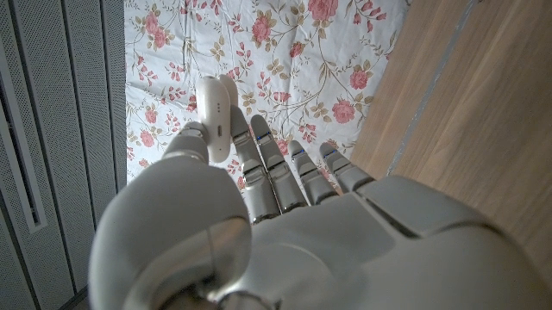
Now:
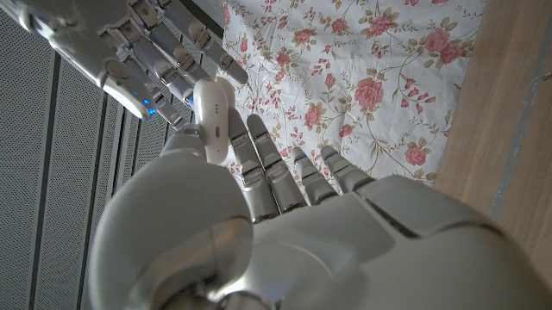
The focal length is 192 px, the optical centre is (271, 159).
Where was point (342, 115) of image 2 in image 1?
[294, 30]
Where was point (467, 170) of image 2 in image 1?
[397, 95]
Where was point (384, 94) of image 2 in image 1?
[338, 5]
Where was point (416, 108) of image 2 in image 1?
[366, 26]
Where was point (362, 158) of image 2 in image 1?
[311, 81]
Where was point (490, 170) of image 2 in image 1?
[414, 95]
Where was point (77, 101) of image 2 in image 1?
out of view
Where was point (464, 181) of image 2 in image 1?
[393, 104]
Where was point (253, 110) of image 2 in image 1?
[186, 16]
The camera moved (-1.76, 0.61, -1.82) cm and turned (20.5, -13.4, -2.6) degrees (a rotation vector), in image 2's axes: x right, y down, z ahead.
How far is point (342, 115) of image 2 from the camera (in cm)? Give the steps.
Match in image 1: (294, 30)
Lens distortion: small, but non-square pixels can throw off triangulation
Estimated depth ≈ 62.2 cm
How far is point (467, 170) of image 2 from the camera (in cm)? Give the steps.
Match in image 1: (397, 95)
Lens distortion: small
Without the rotation = (397, 95) rotated by (-20.5, 13.4, 2.6) degrees = (466, 168)
Disparity in y = 168 − 170 = -2 px, too small to triangulate
Estimated depth ≈ 34.9 cm
